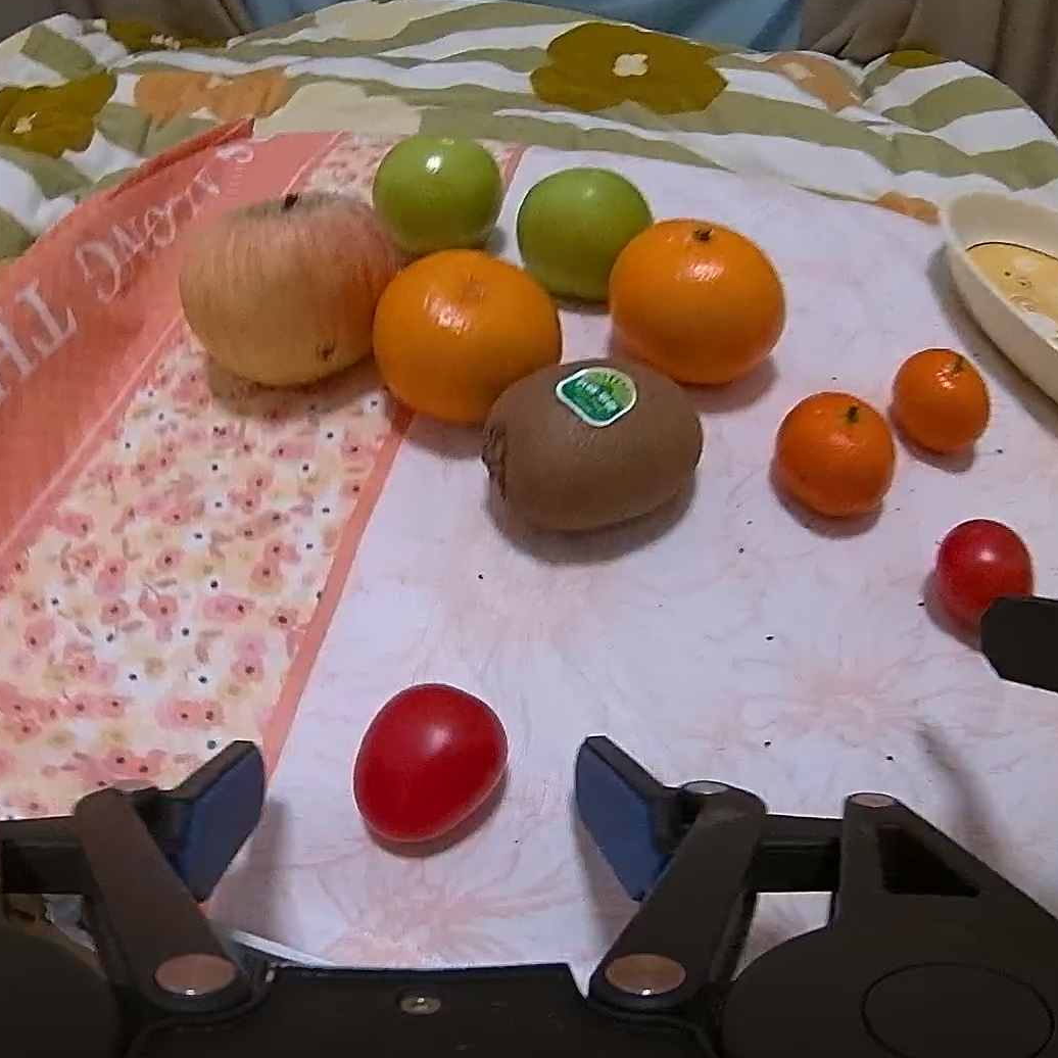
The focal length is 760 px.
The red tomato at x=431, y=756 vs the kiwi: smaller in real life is the red tomato.
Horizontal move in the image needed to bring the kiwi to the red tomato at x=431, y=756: left.
